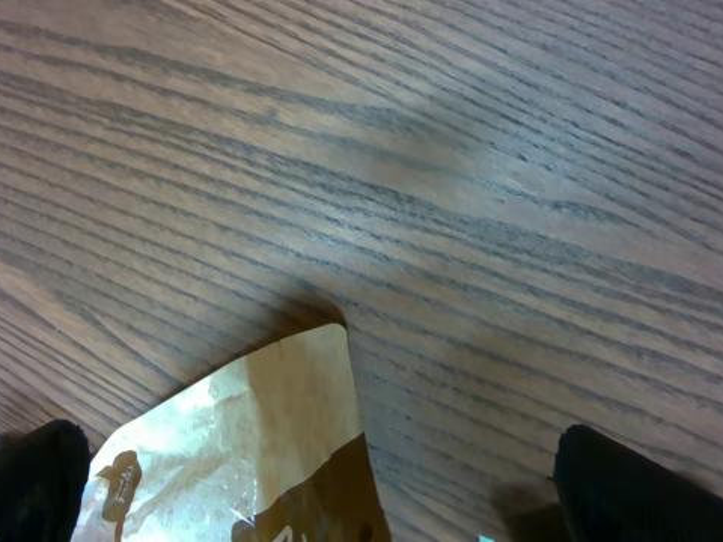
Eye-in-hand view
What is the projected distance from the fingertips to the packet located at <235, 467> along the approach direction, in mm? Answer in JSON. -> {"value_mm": 34}
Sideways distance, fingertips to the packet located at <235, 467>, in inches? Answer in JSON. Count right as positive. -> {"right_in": -1.0}
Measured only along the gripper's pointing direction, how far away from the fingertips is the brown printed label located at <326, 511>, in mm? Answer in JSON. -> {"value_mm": 37}
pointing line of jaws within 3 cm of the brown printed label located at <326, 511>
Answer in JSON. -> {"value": false}
